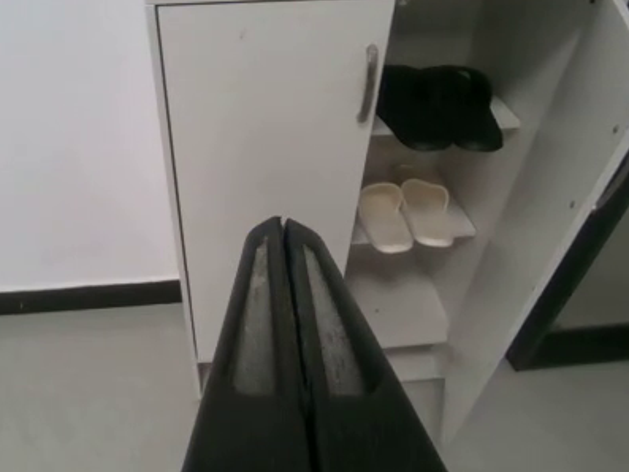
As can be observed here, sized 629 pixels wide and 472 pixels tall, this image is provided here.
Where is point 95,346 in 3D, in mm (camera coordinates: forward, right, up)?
(1122, -499, -251)

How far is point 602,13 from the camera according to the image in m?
0.651

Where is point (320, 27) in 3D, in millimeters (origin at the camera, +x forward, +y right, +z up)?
(577, 4, 225)

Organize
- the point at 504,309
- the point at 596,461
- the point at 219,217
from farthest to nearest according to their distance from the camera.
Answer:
the point at 596,461
the point at 504,309
the point at 219,217

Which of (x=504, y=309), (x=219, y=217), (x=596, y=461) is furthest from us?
(x=596, y=461)

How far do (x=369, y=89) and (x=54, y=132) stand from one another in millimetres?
588

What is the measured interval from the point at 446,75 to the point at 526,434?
2.454ft

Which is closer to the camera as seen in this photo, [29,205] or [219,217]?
[219,217]

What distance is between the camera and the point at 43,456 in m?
0.932

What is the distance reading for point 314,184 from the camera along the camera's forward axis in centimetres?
72.3

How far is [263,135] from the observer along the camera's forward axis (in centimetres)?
64.9

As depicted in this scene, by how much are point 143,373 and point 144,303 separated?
0.189m

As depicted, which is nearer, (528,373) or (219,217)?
(219,217)

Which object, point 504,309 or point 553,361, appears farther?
point 553,361

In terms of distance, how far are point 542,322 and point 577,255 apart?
17.4 centimetres

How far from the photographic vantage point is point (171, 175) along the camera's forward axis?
2.101 feet

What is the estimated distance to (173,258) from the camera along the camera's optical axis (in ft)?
3.777

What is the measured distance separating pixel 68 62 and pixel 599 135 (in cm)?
76.7

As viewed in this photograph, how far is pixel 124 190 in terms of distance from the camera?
1.003 m

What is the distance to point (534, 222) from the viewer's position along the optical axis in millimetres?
796

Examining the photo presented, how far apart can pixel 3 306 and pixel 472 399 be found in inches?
40.72

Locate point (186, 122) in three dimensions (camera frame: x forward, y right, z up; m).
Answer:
(0.606, -0.153, 0.134)

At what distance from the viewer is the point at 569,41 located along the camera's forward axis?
701 millimetres
